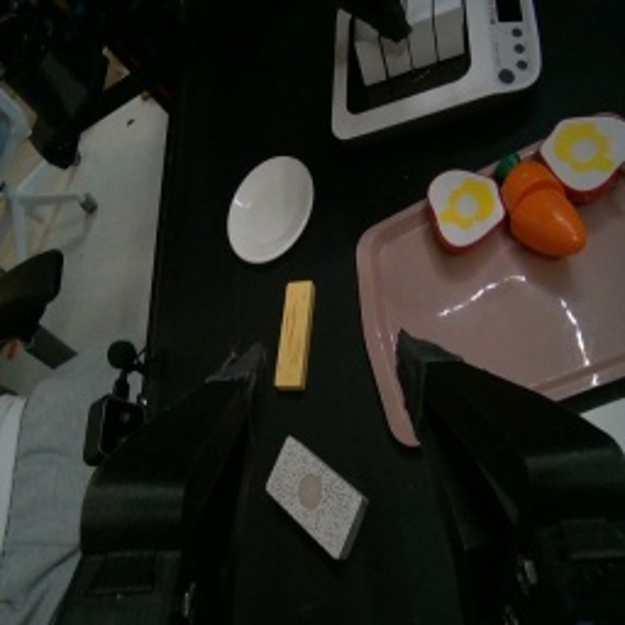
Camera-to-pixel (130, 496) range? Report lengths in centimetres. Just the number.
7.1
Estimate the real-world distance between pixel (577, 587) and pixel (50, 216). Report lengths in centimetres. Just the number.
250.2
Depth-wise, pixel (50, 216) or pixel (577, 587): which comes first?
pixel (577, 587)
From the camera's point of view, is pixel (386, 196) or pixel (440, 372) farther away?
pixel (386, 196)
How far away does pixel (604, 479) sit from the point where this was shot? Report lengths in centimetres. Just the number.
7.1
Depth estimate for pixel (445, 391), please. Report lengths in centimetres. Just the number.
10.5
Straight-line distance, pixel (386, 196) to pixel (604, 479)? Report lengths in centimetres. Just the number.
30.5
